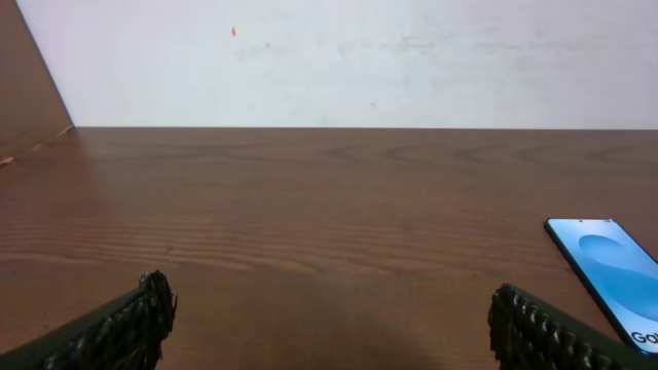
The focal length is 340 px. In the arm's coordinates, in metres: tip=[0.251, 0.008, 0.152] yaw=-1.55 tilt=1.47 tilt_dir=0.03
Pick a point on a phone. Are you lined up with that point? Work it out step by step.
Phone: at (613, 265)
Going straight down, the gripper lands: below the picture
Offset right in the picture ≈ 0.261 m
Offset up in the picture ≈ 0.163 m
Picture right, in the arm's axes = (cos(yaw), sin(yaw)) = (cos(-1.55), sin(-1.55)) = (0.021, -1.000)
Picture up, in the arm's axes = (-sin(yaw), cos(yaw)) = (1.000, 0.021)
Move = offset right * picture right + offset up * picture up = 0.261 * (0.021, -1.000) + 0.163 * (1.000, 0.021) = (0.168, -0.258) m
New position = tip + move = (0.251, 0.008) + (0.168, -0.258) = (0.419, -0.250) m
Distance to move = sqrt(0.168^2 + (-0.258)^2) = 0.308 m
Lined up (within 0.02 m)? 0.308 >= 0.02, so no
